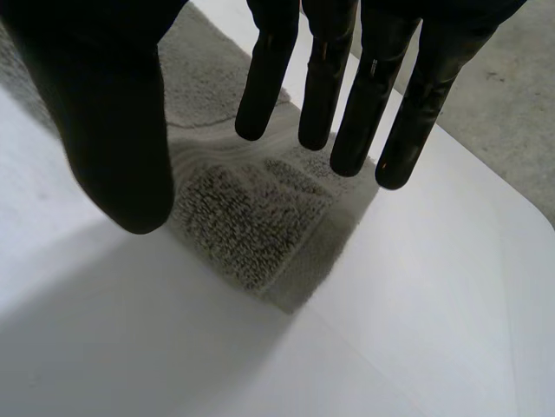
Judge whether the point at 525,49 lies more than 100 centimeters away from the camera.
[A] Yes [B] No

B

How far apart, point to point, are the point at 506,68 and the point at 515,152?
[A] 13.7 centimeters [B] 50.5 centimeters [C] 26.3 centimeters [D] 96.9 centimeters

A

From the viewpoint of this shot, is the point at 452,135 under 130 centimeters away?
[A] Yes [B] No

A

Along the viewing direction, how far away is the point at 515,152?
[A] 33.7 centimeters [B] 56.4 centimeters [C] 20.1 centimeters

B

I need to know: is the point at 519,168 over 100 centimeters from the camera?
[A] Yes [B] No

B

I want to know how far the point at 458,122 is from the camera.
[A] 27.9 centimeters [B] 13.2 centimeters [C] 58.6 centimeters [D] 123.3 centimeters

C

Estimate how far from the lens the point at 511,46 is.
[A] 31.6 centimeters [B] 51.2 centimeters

B

